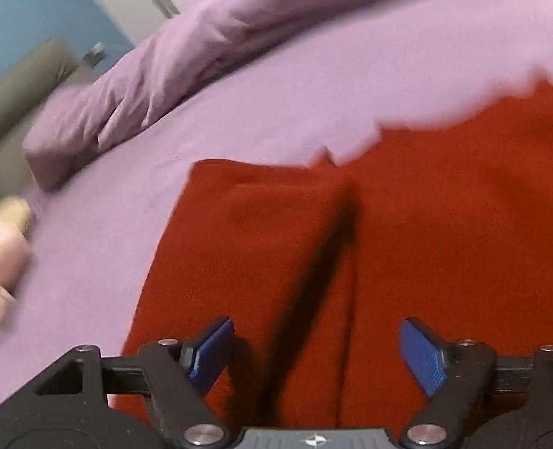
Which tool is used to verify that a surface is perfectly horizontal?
A spirit level
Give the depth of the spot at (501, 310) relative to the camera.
11.3 centimeters
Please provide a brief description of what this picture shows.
A robot gripper is positioned above a red garment or cloth lying on a light purple bed cover.
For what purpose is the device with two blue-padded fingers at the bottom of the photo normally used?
It is normally used to grasp and hold objects.
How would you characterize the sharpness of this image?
Somewhat blurry
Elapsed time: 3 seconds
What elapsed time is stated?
3 seconds
